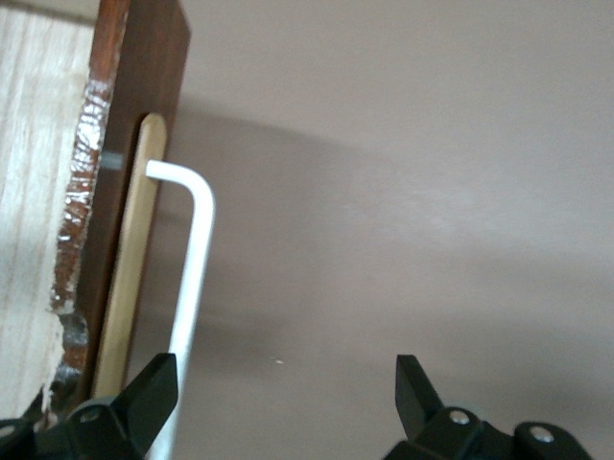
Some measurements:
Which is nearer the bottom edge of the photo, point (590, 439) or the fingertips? point (590, 439)
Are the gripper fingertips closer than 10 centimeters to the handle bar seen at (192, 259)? yes
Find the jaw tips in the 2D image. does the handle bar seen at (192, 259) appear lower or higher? higher
